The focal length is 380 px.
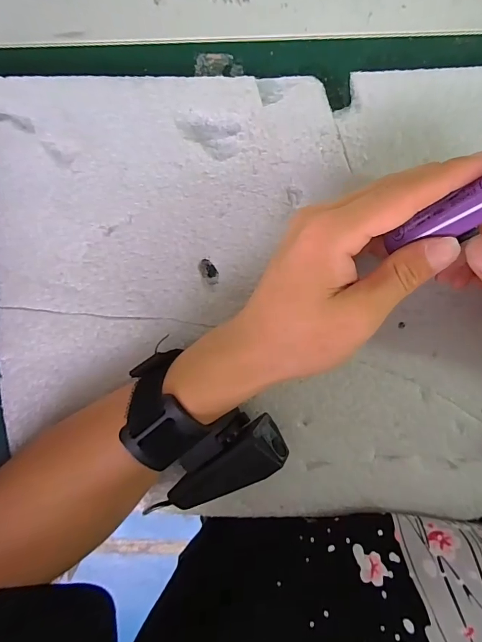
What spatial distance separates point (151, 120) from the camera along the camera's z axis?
0.229 metres

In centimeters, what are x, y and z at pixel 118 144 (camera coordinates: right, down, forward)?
(-7.2, -10.9, 23.5)

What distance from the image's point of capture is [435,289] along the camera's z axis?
217mm

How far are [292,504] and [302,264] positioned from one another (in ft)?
0.584

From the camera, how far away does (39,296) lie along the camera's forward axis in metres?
0.263

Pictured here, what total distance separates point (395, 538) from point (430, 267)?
6.79 inches

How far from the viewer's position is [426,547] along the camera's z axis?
221 mm

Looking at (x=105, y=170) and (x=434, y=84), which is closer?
(x=434, y=84)

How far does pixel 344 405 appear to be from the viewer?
0.241 meters

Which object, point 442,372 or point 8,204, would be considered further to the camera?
point 8,204

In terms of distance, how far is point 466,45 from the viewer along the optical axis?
0.195 m

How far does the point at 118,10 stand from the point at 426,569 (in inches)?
14.96

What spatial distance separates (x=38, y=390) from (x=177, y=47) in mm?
237

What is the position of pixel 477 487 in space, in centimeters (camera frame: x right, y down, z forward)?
(15.5, 10.6, 23.3)

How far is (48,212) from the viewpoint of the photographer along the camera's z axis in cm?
25.0

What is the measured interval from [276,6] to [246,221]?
131mm

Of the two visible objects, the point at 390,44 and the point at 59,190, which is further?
the point at 59,190

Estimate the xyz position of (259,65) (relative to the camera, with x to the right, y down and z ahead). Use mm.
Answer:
(13, -159, 221)

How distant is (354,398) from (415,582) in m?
0.106

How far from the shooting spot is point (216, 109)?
8.70 inches

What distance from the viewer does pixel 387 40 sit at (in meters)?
0.204
